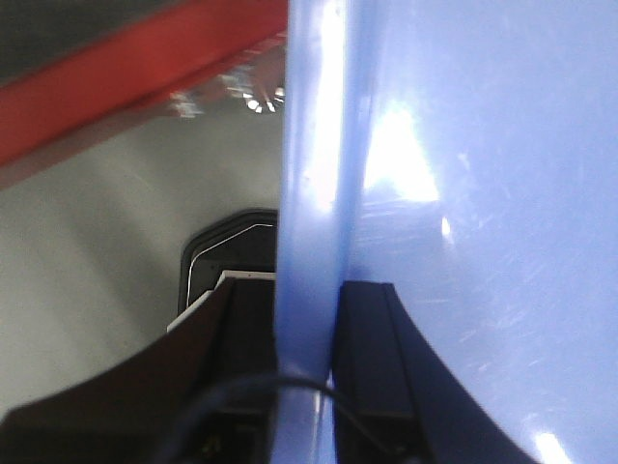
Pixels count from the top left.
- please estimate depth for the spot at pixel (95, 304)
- ~976 millimeters
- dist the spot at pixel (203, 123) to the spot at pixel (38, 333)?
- ~544 millimeters
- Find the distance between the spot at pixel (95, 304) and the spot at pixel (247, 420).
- ~1002 millimeters
